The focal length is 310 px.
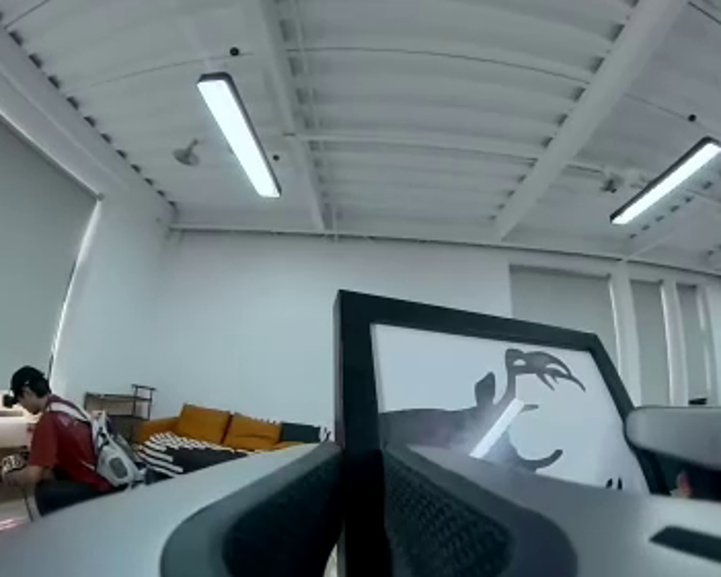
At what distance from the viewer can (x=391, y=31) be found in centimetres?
139.6

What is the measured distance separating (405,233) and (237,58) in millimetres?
2287

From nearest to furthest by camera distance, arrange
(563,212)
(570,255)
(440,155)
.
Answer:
(440,155) → (563,212) → (570,255)

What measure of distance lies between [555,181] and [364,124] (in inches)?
68.32

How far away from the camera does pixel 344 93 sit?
184.5cm

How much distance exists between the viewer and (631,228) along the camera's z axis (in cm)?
288.9

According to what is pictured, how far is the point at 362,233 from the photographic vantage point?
3336 mm

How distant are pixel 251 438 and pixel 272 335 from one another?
3.458 feet

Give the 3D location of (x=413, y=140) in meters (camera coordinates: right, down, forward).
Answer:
(0.389, -1.078, 2.121)

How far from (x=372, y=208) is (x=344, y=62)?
1.702 metres

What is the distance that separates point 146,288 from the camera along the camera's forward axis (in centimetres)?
324.1

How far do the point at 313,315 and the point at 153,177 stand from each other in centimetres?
228.0

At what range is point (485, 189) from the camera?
269.5cm

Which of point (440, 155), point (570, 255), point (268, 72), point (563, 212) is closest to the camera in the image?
point (268, 72)

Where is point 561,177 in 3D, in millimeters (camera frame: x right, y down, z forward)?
(1747, -966, 2348)

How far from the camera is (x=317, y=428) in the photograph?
2879 mm

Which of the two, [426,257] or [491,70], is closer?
[491,70]

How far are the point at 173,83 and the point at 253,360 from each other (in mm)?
2591

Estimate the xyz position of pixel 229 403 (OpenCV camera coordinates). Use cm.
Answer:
(-136.8, 120.1, 298.9)

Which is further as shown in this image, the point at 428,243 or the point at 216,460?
the point at 428,243

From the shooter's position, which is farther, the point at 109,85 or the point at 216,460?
the point at 216,460

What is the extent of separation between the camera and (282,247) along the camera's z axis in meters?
3.487

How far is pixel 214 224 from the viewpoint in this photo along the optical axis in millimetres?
3463
